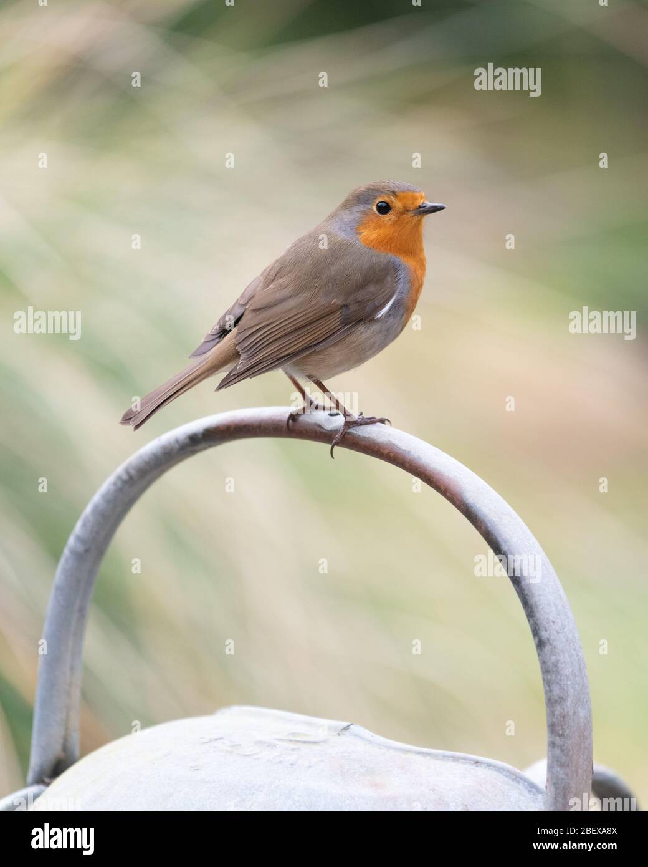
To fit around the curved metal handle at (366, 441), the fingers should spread 15.6 centimeters.
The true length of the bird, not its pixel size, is 13.8 centimeters.
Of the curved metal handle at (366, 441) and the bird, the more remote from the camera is the bird.
